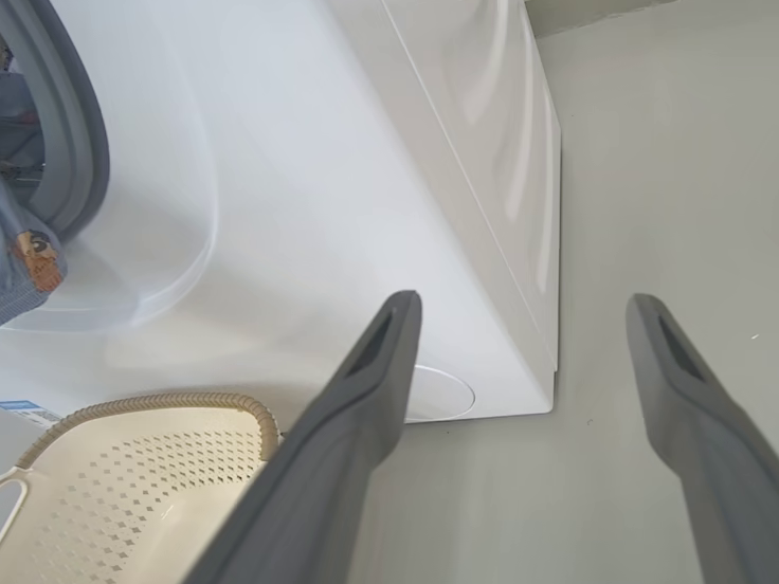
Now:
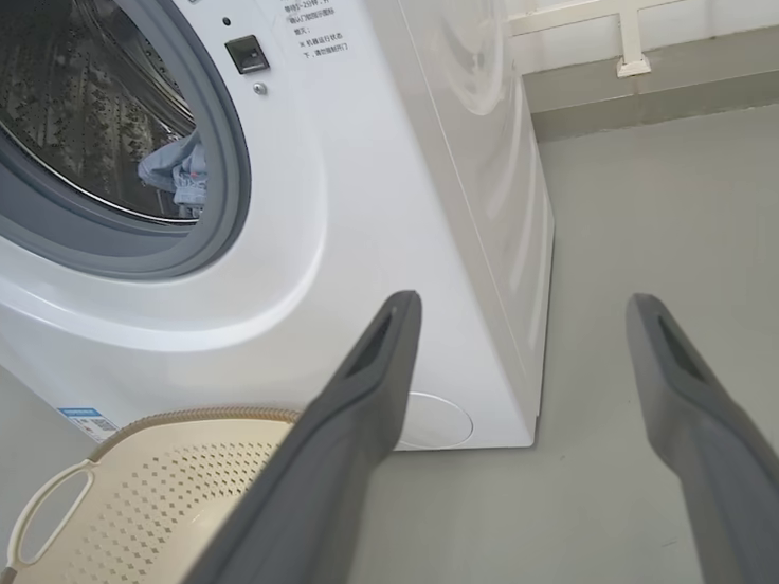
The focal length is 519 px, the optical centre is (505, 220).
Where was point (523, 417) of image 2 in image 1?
[536, 379]
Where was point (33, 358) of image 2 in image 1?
out of view
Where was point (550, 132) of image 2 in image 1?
[549, 24]
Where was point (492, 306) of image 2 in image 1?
[484, 244]
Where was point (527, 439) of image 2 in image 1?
[543, 404]
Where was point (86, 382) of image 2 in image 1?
[1, 375]
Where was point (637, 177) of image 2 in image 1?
[657, 68]
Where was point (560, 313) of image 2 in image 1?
[575, 240]
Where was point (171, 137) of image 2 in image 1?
hidden
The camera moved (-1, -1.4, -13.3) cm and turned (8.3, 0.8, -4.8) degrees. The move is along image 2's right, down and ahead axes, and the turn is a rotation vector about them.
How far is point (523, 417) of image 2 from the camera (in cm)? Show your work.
Same point in image 1: (536, 379)
Lens distortion: small
Corrected for the turn = (536, 379) rotated by (-8.3, -0.8, 4.8) degrees = (513, 467)
Parallax in y = 467 - 417 = 50 px
Pixels from centre = 467 - 220 = 247 px
Depth = (focal length * move down - pixels from centre * move ahead) / parallax = (519 * (-1.4) - 247 * (-13.3)) / 50 = (-726.6 - (-3285.1)) / 50 = 2558.5 / 50 = 51.2 cm
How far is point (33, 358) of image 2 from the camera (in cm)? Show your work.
Same point in image 1: out of view, so can't triangulate
Depth by eye ≈ 52.0 cm
